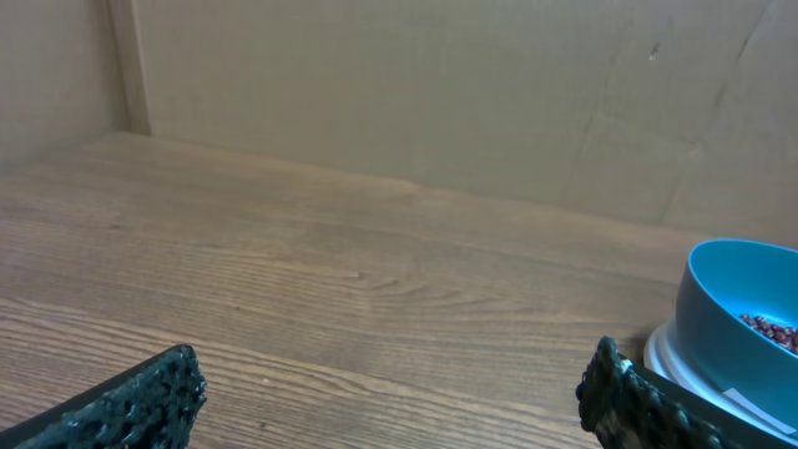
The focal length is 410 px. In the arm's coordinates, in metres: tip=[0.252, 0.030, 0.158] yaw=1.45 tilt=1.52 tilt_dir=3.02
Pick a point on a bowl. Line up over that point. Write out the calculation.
Bowl: pixel (736, 293)
Spot straight below the gripper: below the picture
Offset right in the picture ≈ 0.311 m
Offset up in the picture ≈ 0.213 m
Picture right, in the arm's axes = (cos(yaw), sin(yaw)) = (cos(1.45), sin(1.45)) = (0.121, 0.993)
Picture up, in the arm's axes = (-sin(yaw), cos(yaw)) = (-0.993, 0.121)
Move = offset right × picture right + offset up × picture up = 0.311 × (0.121, 0.993) + 0.213 × (-0.993, 0.121) = (-0.174, 0.335) m
New position = tip + move = (0.252, 0.030) + (-0.174, 0.335) = (0.078, 0.365) m
Distance to move = √((-0.174)² + 0.335²) = 0.377 m
Lined up already (within 0.02 m)? 0.377 ≥ 0.02, so no
